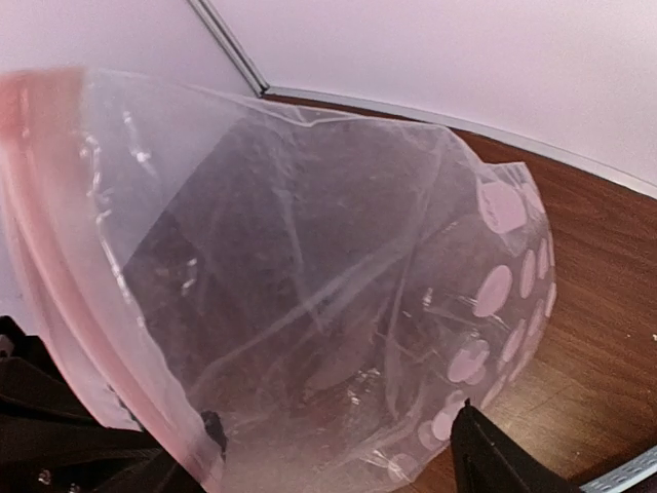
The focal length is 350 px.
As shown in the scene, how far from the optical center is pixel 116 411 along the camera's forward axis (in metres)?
0.10

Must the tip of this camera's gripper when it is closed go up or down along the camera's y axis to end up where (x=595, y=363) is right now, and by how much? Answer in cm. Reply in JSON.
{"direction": "down", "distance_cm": 5.8}

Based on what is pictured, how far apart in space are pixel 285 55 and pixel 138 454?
65.9 centimetres

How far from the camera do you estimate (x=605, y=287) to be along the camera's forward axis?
278 mm

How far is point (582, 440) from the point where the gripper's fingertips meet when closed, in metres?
0.29

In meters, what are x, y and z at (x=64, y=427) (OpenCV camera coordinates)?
(-0.096, 0.065, 0.086)

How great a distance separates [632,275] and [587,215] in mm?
87

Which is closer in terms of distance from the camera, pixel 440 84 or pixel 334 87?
pixel 440 84

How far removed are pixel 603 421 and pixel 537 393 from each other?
0.07 m

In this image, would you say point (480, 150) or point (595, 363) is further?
point (480, 150)

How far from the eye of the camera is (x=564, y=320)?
285 millimetres

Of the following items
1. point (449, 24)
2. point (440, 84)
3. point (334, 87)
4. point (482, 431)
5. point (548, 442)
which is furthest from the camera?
point (334, 87)

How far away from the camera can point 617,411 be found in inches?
8.67

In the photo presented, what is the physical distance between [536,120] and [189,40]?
0.65m

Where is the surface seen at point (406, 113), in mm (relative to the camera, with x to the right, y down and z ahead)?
(112, -202, 504)

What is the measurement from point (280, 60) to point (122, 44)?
31.3 cm

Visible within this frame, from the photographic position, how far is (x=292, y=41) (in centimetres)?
54.2

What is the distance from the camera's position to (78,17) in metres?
0.40

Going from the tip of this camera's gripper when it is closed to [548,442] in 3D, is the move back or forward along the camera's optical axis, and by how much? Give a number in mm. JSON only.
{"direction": "forward", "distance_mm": 146}

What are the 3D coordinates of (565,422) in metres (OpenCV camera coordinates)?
(0.211, 0.162, 0.240)

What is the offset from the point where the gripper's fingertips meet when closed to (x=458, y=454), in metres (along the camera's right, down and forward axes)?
(0.036, 0.008, -0.006)

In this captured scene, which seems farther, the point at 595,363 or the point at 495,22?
the point at 495,22

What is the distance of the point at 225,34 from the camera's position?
0.62m

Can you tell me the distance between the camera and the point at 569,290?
29.5cm

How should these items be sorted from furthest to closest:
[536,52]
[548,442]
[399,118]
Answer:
[399,118] → [536,52] → [548,442]

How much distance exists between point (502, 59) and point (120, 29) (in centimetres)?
63.0

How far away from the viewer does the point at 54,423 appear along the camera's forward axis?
0.09m
